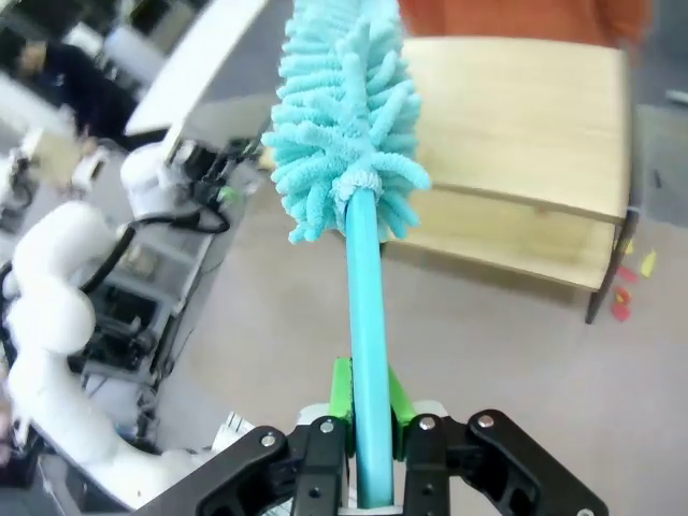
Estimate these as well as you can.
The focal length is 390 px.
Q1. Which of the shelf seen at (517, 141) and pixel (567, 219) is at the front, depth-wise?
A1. I'd say the shelf seen at (517, 141).

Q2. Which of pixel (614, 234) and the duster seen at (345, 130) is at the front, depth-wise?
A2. I'd say the duster seen at (345, 130).

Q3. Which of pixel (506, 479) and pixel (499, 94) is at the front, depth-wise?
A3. I'd say pixel (506, 479).

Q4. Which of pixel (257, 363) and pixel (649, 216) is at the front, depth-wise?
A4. I'd say pixel (649, 216).

